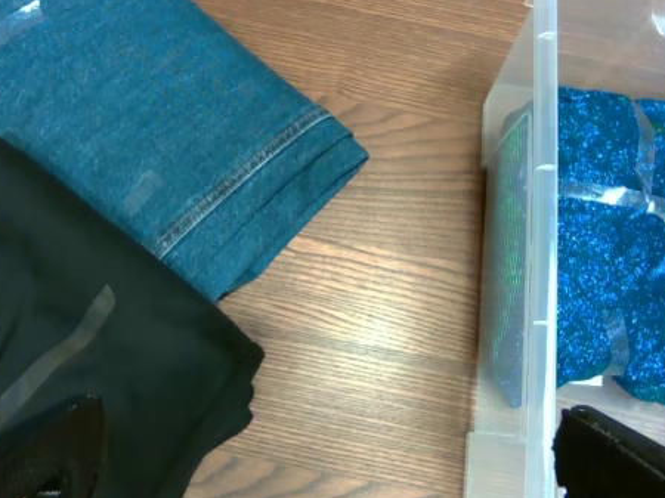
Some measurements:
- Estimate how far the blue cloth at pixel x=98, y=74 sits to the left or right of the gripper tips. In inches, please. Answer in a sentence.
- Laterally, the blue cloth at pixel x=98, y=74 lies away from the gripper tips by 6.3 inches to the left.
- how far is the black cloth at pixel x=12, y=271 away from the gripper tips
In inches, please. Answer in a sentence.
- The distance from the fingertips to the black cloth at pixel x=12, y=271 is 11.1 inches.
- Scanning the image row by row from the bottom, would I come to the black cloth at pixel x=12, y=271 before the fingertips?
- No.
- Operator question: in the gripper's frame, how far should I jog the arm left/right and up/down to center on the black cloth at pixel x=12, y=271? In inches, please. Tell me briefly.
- Move 7.8 inches to the left and 2.7 inches down.
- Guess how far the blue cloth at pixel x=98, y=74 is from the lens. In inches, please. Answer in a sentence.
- The camera sees the blue cloth at pixel x=98, y=74 at a depth of 12.8 inches.
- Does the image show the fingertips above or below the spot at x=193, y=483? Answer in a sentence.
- The fingertips appear above the spot at x=193, y=483 in the image.
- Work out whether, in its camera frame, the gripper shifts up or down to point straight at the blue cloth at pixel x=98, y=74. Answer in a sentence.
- To point right at the blue cloth at pixel x=98, y=74, the image-frame shift for the gripper is up.
